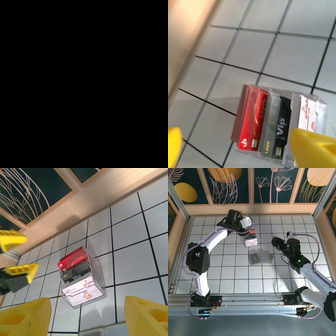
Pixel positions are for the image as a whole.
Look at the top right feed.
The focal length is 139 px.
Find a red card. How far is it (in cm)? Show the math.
Position in the image: (250, 122)
Opposite edges: (247, 149), (258, 88)
Span in pixels = √((258 - 247)² + (149 - 88)²) = 62 px
True span ≈ 8.9 cm
Distance = focal length · true span / span in pixels = 139 · 8.9 / 62 = 20.0 cm
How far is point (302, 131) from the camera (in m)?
0.083
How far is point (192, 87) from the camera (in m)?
0.351
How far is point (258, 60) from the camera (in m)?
0.301
